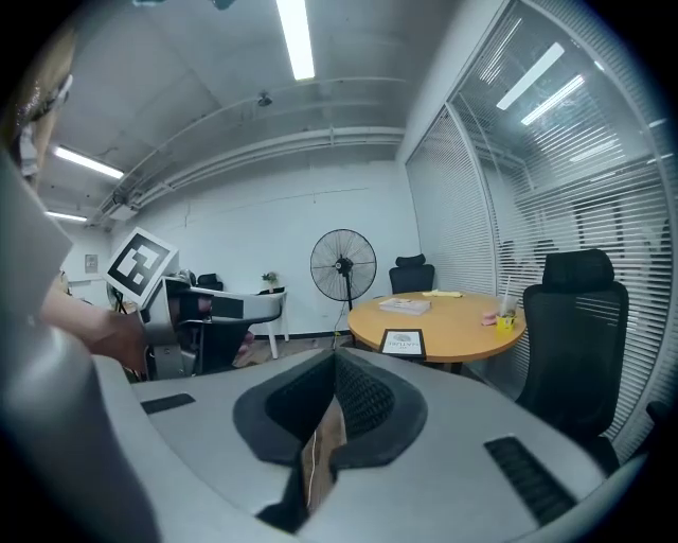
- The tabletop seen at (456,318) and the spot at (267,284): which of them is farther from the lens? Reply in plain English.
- That's the spot at (267,284).
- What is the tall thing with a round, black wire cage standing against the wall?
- A pedestal fan
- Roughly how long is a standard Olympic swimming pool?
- 50 metres
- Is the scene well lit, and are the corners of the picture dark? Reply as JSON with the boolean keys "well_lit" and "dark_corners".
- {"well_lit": true, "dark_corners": true}
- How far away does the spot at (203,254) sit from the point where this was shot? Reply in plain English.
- Maybe 2.30 m.
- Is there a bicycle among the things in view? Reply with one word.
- No
